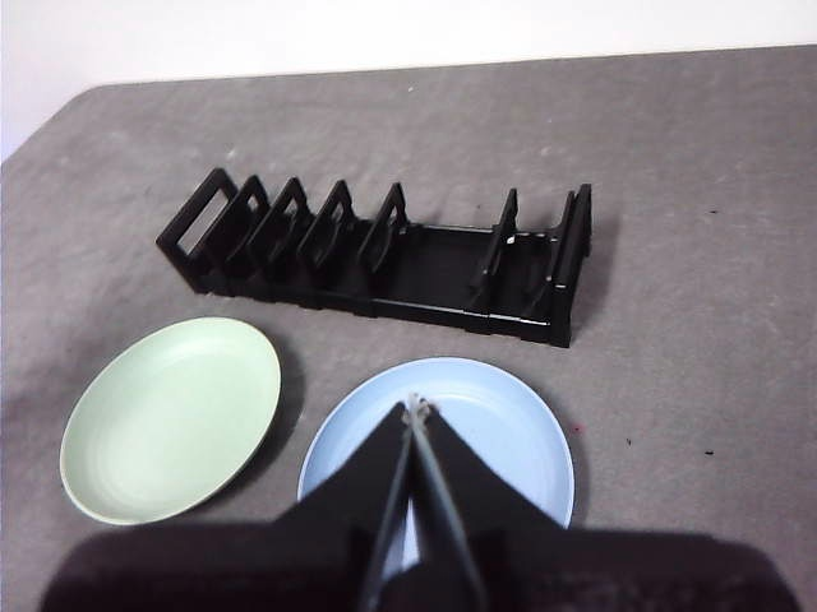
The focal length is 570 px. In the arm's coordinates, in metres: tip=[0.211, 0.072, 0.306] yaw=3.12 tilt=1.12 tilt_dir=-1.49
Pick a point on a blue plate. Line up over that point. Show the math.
Blue plate: pixel (498, 427)
Spot straight below the gripper: below the image
Error right in the image ≈ 0.009 m
Error up in the image ≈ 0.162 m
Image right, in the arm's axes = (cos(yaw), sin(yaw)) = (cos(3.12), sin(3.12)) = (-1.000, 0.022)
Image up, in the arm's axes = (-sin(yaw), cos(yaw)) = (-0.022, -1.000)
Move = error right × image right + error up × image up = 0.009 × (-1.000, 0.022) + 0.162 × (-0.022, -1.000) = (-0.013, -0.162) m
Goal = tip + move = (0.211, 0.072) + (-0.013, -0.162) = (0.198, -0.090) m
Distance to move = √((-0.013)² + (-0.162)²) = 0.163 m
Lined up already (within 0.02 m)? 0.163 ≥ 0.02, so no
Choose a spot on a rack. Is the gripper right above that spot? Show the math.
Rack: pixel (384, 255)
Spot straight below the gripper: below the image
Error right in the image ≈ -0.083 m
Error up in the image ≈ 0.344 m
Image right, in the arm's axes = (cos(yaw), sin(yaw)) = (cos(3.12), sin(3.12)) = (-1.000, 0.022)
Image up, in the arm's axes = (-sin(yaw), cos(yaw)) = (-0.022, -1.000)
Move = error right × image right + error up × image up = -0.083 × (-1.000, 0.022) + 0.344 × (-0.022, -1.000) = (0.075, -0.346) m
Goal = tip + move = (0.211, 0.072) + (0.075, -0.346) = (0.286, -0.274) m
Distance to move = √(0.075² + (-0.346)²) = 0.354 m
Lined up (within 0.02 m)? 0.354 ≥ 0.02, so no
